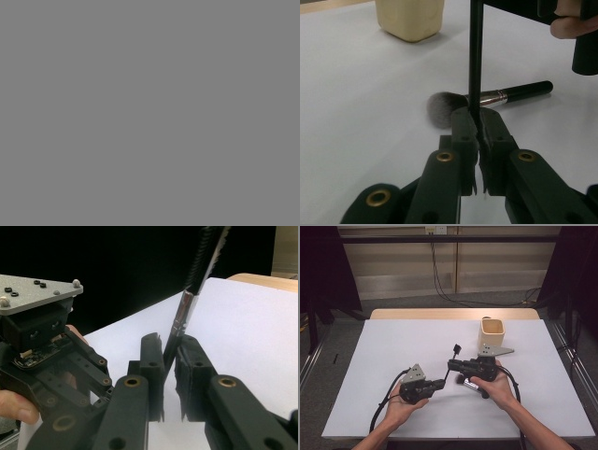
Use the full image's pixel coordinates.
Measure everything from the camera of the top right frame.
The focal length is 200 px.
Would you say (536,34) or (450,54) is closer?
(450,54)

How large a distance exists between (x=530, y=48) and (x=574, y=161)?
231 mm

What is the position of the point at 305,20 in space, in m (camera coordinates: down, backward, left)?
(-0.136, -0.307, 0.214)

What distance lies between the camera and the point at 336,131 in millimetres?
177

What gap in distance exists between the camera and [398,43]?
0.30 m

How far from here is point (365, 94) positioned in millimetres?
213

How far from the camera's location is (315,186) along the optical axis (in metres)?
0.14

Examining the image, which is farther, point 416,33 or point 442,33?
point 442,33

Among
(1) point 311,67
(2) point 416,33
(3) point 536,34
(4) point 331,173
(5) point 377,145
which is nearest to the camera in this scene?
(4) point 331,173

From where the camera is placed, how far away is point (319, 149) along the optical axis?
0.533 ft

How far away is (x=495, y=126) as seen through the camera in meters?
0.09

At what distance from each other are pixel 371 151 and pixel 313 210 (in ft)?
0.17

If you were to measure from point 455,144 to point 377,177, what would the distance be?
100 millimetres

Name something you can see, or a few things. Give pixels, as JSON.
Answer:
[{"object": "thin black brush", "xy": [474, 56]}]

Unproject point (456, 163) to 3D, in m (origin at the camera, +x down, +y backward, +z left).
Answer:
(0.017, -0.068, -0.003)

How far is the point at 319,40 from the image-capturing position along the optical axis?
27.4 cm

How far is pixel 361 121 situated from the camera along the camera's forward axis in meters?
0.19

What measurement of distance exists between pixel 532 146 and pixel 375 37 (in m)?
0.26
